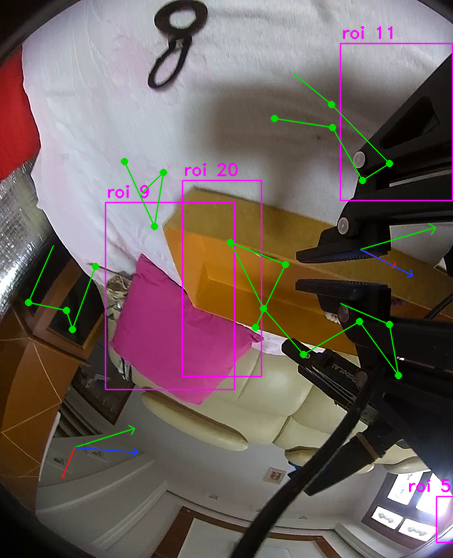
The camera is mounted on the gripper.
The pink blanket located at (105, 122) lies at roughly 7.1 inches from the camera.
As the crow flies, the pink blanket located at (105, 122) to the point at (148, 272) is 14.9 inches.
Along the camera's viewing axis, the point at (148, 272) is 19.7 inches out.
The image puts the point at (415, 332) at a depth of 1.7 inches.
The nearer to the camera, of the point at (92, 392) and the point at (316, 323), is the point at (316, 323).
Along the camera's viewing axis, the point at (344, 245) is 3.1 inches out.
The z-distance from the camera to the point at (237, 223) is 7.7 inches.
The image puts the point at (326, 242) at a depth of 3.7 inches.
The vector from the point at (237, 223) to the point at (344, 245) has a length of 5.1 inches.
